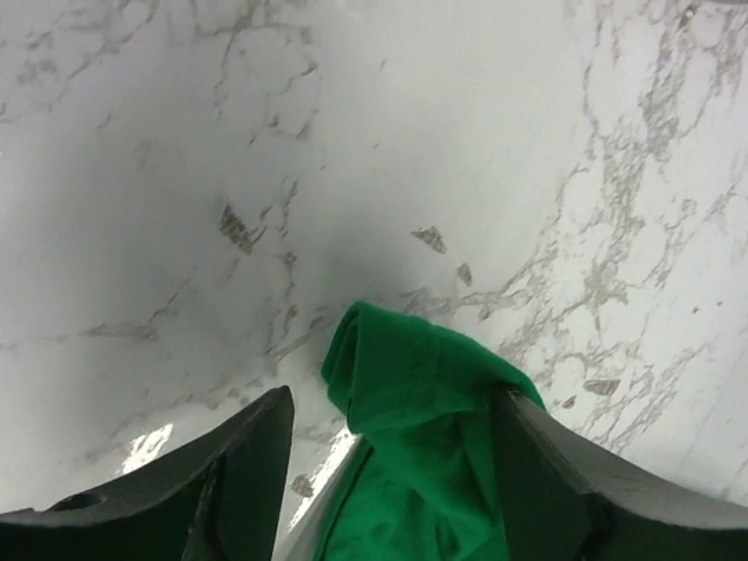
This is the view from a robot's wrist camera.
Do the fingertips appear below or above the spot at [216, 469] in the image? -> above
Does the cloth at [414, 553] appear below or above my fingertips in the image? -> below
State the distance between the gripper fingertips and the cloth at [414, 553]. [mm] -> 87 mm
